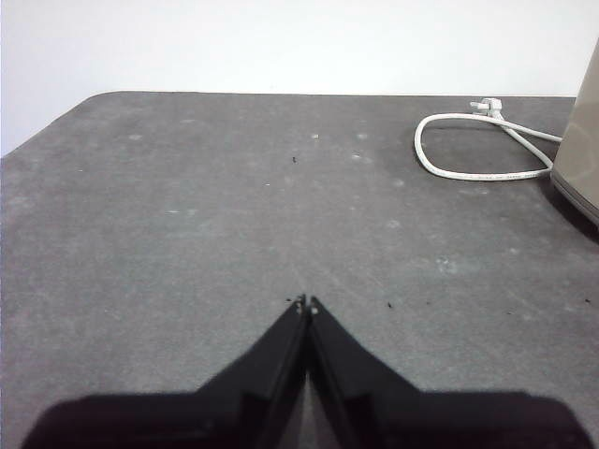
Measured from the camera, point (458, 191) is 449 millimetres away.
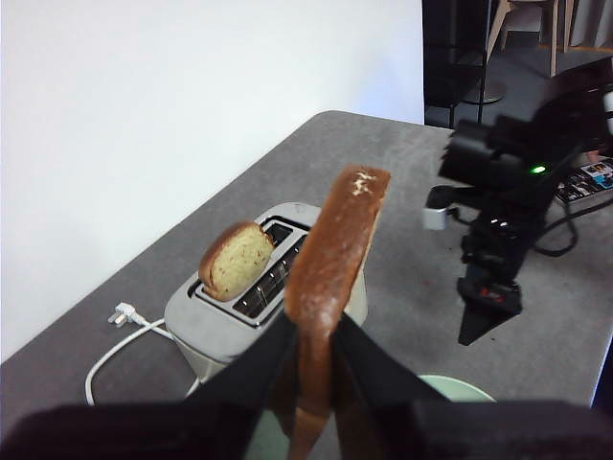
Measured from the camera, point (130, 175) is 812 millimetres away.
